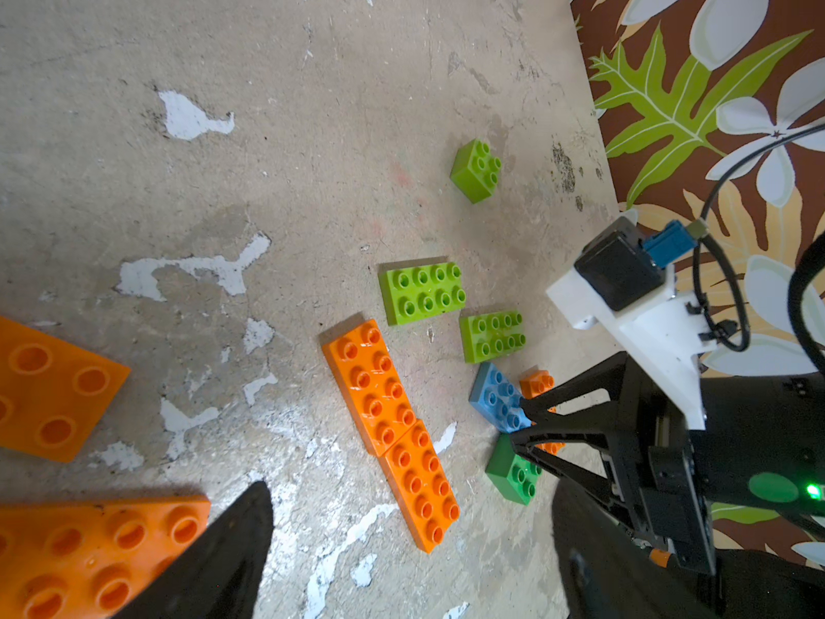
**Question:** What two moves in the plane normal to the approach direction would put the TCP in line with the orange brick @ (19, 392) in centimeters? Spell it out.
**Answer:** left twelve centimetres, up two centimetres

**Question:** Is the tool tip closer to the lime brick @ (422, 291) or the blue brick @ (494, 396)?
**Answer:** the lime brick

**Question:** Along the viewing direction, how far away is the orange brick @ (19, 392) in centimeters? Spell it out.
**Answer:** eleven centimetres

